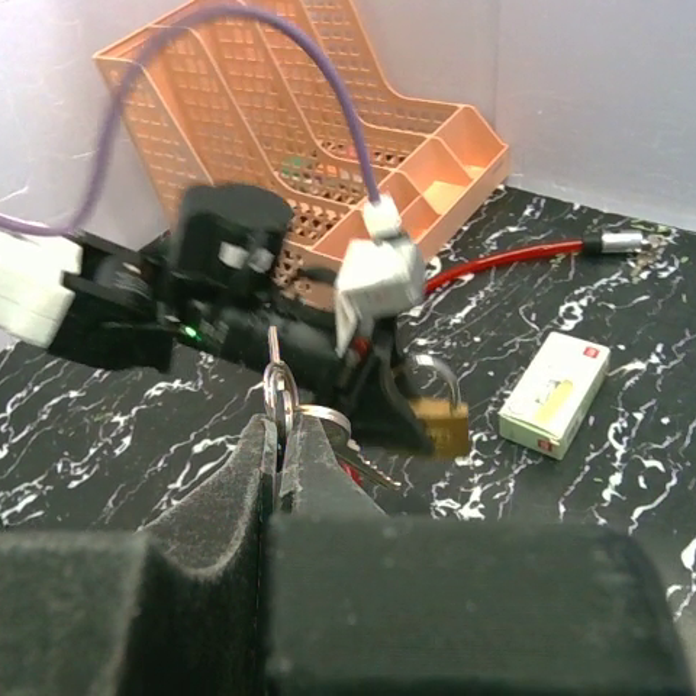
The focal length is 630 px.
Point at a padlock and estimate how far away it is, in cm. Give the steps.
Position in the image: (442, 413)
Opposite edges: (415, 414), (460, 398)
Size in the image = sqrt((460 - 415)^2 + (414 - 398)^2) = 48 px
True size ≈ 3.6 cm
Distance from the camera = focal length * true size / size in the image = 630 * 3.6 / 48 = 47.2 cm
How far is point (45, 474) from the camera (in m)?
0.646
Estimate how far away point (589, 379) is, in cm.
54.2
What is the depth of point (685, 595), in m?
0.440
